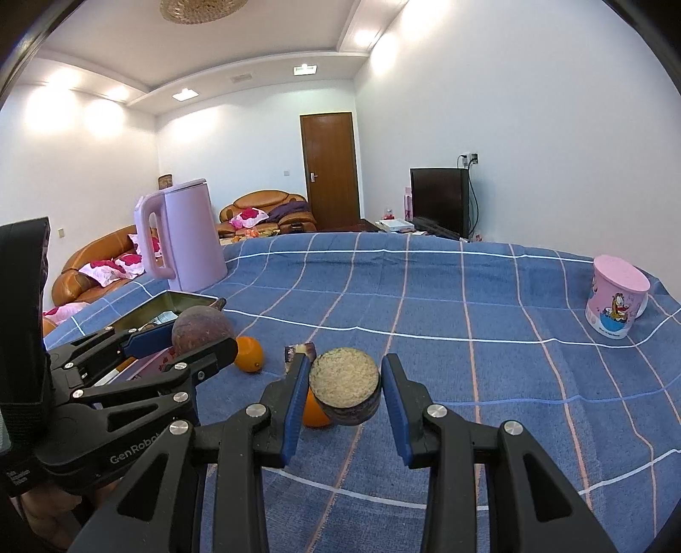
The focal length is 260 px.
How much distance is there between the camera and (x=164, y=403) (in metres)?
0.082

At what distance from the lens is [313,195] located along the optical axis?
419.6 centimetres

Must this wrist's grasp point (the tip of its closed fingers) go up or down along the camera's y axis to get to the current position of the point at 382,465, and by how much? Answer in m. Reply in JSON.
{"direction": "down", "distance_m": 0.080}

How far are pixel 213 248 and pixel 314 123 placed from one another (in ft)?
13.938

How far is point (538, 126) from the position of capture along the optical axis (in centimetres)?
79.0

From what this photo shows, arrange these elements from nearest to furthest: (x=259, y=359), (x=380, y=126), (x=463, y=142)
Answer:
(x=259, y=359) < (x=463, y=142) < (x=380, y=126)

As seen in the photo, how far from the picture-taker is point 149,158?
118.31 inches

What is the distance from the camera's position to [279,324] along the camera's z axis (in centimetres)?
32.6

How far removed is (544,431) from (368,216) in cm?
432.3

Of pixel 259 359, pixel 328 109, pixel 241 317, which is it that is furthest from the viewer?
pixel 328 109

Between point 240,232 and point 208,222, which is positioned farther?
point 240,232

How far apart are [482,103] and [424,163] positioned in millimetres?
945

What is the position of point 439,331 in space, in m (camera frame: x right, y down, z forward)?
(0.110, 0.045, 0.284)

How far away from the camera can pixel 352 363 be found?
121 mm

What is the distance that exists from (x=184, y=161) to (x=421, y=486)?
4.919 m

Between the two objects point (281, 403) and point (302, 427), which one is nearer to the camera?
point (281, 403)

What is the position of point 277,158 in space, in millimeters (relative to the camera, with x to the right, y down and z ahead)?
(-1090, -2223, 3814)

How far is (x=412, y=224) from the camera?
2151mm

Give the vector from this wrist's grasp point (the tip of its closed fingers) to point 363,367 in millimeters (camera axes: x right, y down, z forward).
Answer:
(8, -2, -10)

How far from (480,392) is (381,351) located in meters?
0.109

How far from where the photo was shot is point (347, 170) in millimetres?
4151

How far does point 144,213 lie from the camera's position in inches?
13.46

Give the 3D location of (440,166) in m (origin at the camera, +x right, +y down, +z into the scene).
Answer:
(0.774, -1.012, 1.814)

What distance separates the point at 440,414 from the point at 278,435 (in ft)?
0.163

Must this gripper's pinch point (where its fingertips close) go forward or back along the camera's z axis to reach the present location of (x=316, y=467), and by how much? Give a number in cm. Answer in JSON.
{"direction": "forward", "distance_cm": 2.0}

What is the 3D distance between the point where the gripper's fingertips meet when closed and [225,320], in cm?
9.0

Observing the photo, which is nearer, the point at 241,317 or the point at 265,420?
the point at 265,420
